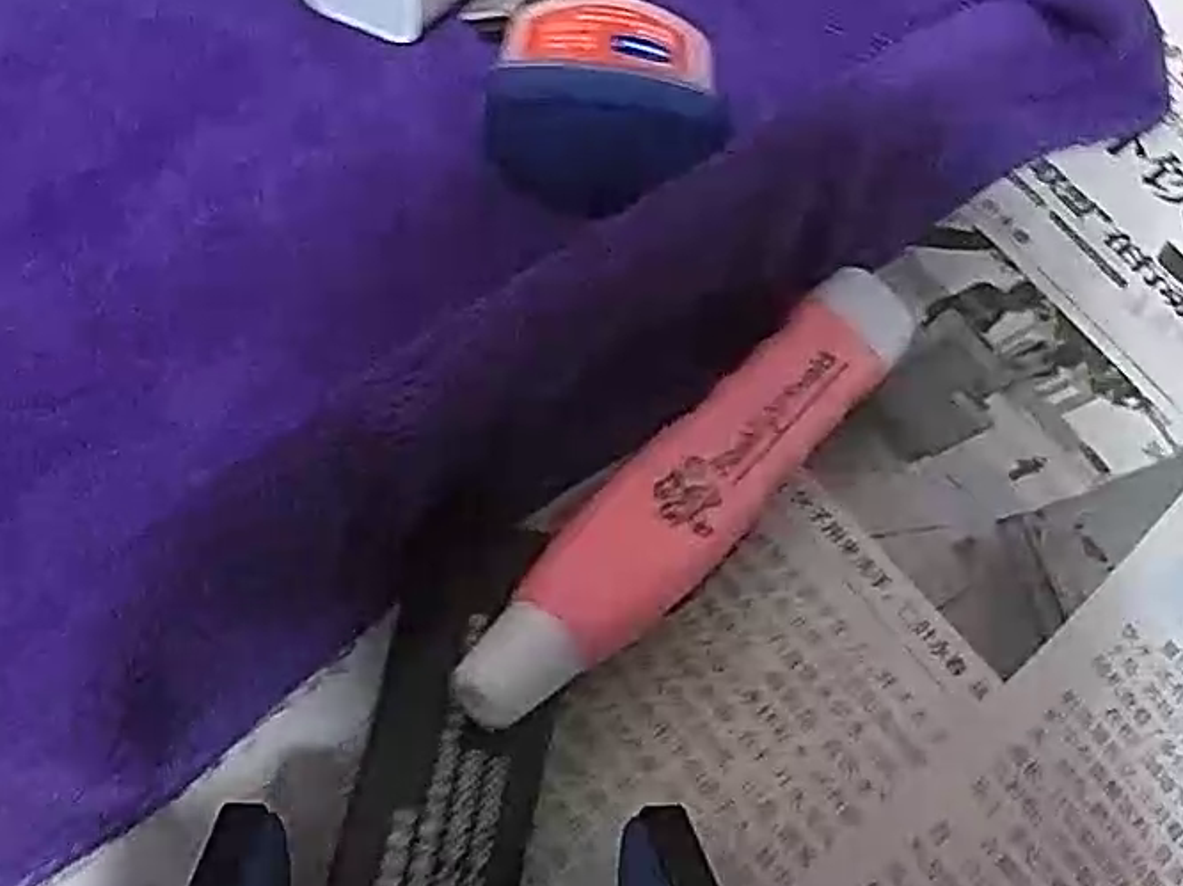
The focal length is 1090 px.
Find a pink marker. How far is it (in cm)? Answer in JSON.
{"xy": [684, 496], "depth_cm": 12.7}
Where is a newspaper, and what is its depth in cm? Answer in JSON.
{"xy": [1180, 744], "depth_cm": 12.8}
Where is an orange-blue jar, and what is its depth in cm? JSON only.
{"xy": [604, 82], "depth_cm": 14.5}
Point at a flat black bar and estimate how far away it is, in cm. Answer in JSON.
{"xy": [430, 801], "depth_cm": 11.9}
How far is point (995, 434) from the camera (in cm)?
15.1
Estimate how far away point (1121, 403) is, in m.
0.152
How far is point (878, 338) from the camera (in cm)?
14.3
